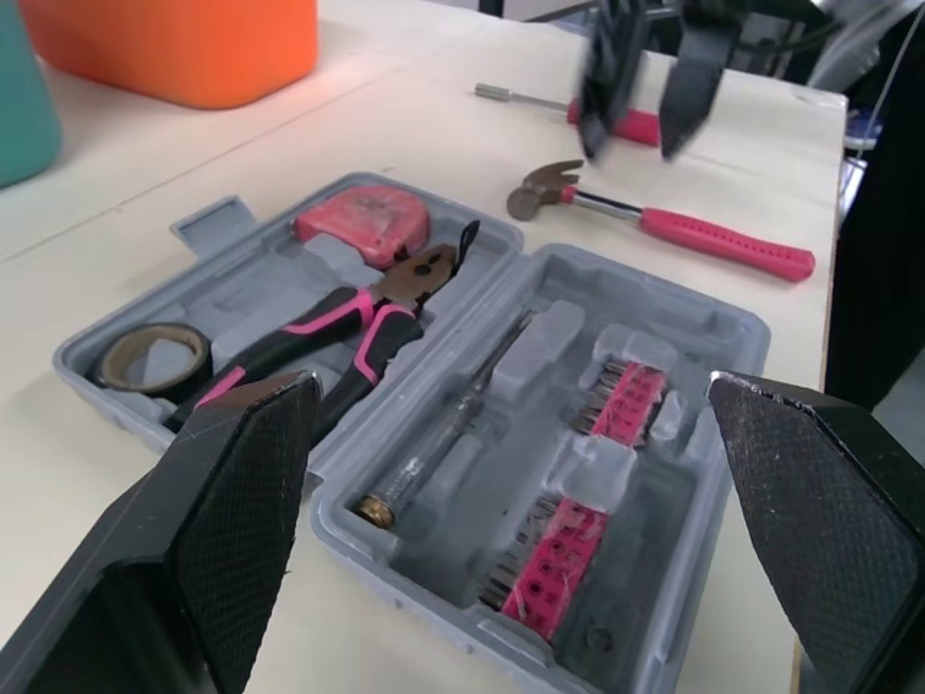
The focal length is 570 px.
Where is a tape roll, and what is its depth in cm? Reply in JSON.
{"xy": [133, 347], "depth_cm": 23.7}
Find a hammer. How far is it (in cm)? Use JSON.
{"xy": [551, 184], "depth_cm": 36.7}
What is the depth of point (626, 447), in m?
0.210
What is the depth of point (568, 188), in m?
0.368
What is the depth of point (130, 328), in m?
0.242
